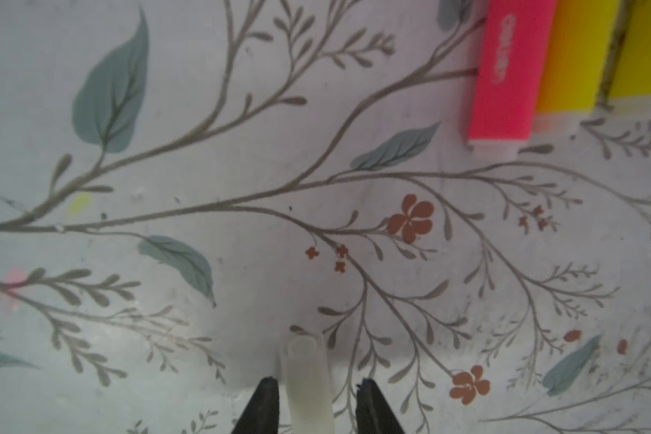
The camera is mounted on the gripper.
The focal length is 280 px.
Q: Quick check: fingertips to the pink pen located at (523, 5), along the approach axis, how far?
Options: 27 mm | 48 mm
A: 27 mm
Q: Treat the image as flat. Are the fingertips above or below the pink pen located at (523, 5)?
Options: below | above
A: below
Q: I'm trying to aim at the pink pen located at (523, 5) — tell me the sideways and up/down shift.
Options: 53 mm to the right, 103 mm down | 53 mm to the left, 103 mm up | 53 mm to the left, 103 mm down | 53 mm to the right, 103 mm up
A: 53 mm to the right, 103 mm up
